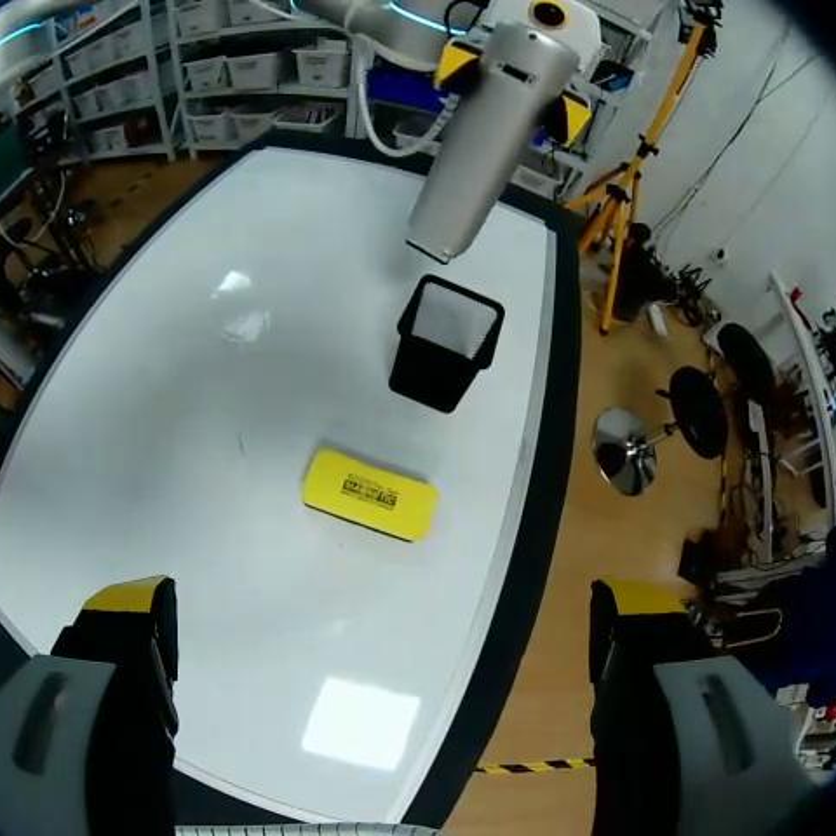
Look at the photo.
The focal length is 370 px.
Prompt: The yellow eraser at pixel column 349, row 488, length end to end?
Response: 0.109 meters

